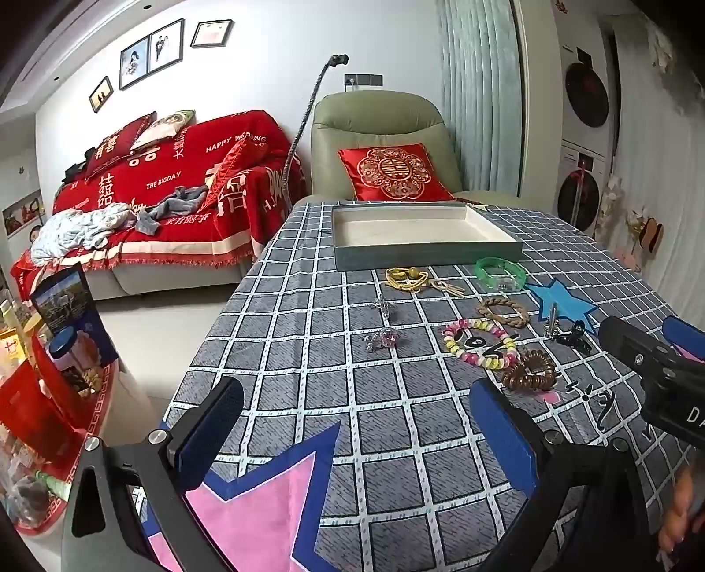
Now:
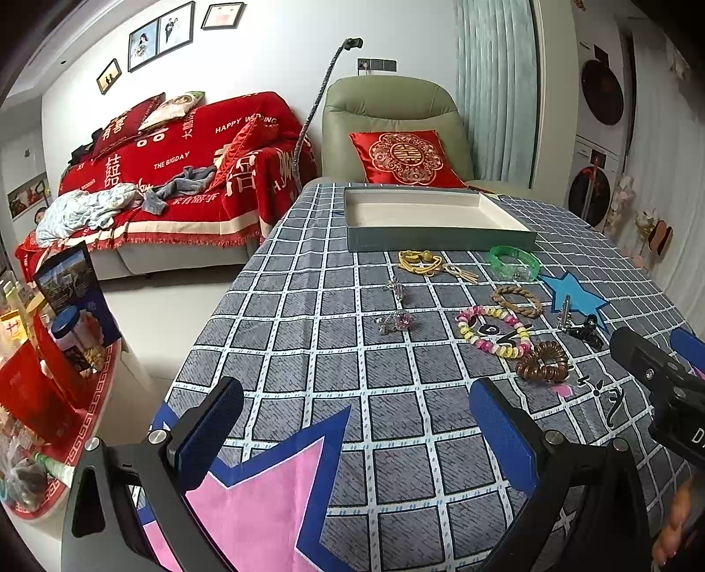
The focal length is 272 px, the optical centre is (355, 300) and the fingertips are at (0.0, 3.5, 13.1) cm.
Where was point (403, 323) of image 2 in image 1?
[390, 340]
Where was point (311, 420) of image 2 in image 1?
[303, 436]
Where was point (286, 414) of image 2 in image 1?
[279, 431]
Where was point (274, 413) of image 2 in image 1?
[268, 431]
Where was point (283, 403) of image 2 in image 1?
[276, 421]
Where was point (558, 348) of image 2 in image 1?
[545, 356]
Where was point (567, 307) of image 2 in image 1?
[554, 314]
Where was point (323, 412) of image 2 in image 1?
[314, 428]
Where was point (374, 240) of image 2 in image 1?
[361, 259]
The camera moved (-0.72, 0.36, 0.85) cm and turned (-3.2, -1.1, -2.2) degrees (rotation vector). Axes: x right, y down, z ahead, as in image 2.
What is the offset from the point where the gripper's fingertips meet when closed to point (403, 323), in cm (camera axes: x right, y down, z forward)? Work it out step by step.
Same point in image 1: (390, 340)
Lens distortion: small
With the camera's turn undone = (390, 340) rotated by (3.2, 1.1, 2.2) degrees = (394, 326)
Disparity in x = 394 - 403 = -9 px, too small to triangulate
Estimated depth: about 23.4 cm
Right of the camera = (x - centre x) * depth / focal length = (403 - 355) * 23.4 / 272 = 4.1 cm
Down from the camera = (y - centre y) * depth / focal length = (323 - 300) * 23.4 / 272 = 2.0 cm
Offset = (right, down, depth) - fingertips = (4.1, 2.0, 23.4) - (0.0, 3.5, 13.1) = (4.1, -1.5, 10.3) cm
Is that point where the fingertips would close? no
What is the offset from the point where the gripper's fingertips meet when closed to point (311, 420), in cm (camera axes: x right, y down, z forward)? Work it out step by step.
Same point in image 1: (303, 436)
Lens distortion: too large to triangulate
Estimated depth: about 16.8 cm
Right of the camera: about -2.9 cm
Down from the camera: about 8.0 cm
Offset = (right, down, depth) - fingertips = (-2.9, 8.0, 16.8) - (0.0, 3.5, 13.1) = (-2.9, 4.5, 3.7) cm
Is that point where the fingertips would close? no
